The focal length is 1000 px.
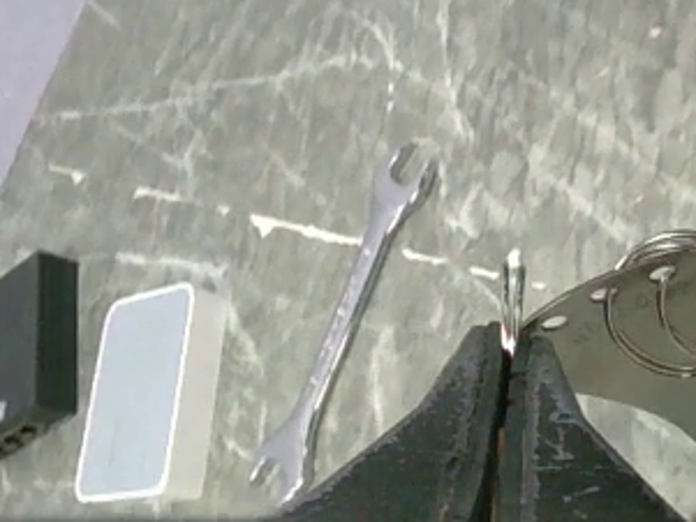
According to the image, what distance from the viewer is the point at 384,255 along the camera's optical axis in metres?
0.463

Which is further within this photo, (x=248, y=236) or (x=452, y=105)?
(x=248, y=236)

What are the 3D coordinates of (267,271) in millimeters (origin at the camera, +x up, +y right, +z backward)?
(-5, -37, -518)

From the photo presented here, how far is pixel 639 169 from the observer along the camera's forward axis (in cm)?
38.1

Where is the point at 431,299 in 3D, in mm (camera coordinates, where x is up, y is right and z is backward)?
(-16, 37, -436)

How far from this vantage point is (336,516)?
82 mm

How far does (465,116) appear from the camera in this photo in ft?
1.498

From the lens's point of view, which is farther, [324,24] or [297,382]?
[324,24]

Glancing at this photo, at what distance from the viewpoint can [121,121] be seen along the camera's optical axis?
66.3 cm

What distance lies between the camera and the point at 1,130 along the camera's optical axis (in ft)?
2.427

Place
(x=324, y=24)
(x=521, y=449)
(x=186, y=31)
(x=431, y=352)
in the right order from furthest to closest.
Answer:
1. (x=186, y=31)
2. (x=324, y=24)
3. (x=431, y=352)
4. (x=521, y=449)

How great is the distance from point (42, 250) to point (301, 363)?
0.223 metres

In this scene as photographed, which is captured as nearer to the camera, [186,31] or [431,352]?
[431,352]

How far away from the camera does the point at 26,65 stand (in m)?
0.741

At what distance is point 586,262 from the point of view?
1.263 feet

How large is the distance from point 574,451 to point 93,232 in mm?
574

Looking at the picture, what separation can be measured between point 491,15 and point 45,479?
35.0 cm

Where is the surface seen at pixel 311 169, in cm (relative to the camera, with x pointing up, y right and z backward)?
(4.7, -1.6, -52.0)

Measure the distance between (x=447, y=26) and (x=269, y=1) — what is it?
150mm

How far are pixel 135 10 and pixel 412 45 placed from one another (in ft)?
0.891

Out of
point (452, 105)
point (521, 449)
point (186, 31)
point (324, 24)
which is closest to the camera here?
point (521, 449)

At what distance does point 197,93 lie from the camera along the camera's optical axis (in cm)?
61.5
